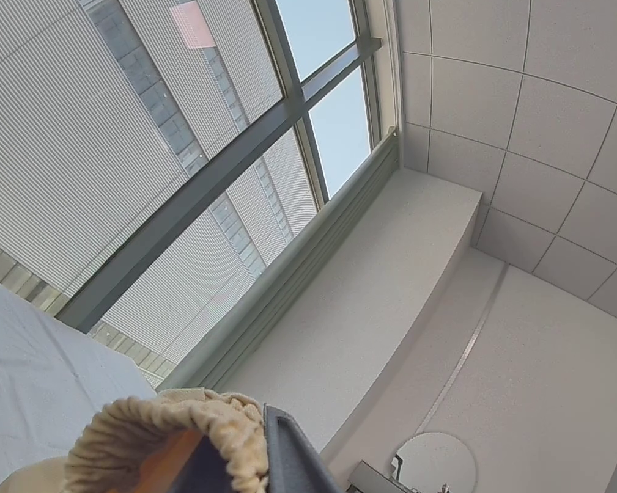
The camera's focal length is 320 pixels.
**Point <345, 190> is how far from point <230, 18> (centimeters)?**
About 138 cm.

**For point <391, 282> and point <230, 18>, which is farther from the camera?**
Point <391, 282>.

**Could you figure out which of point <345, 190> and point <406, 173> is farther away?**
Point <406, 173>.

**Distance between point <356, 215> and point <406, 173> please
Give it in centimeters.**
About 73 cm.

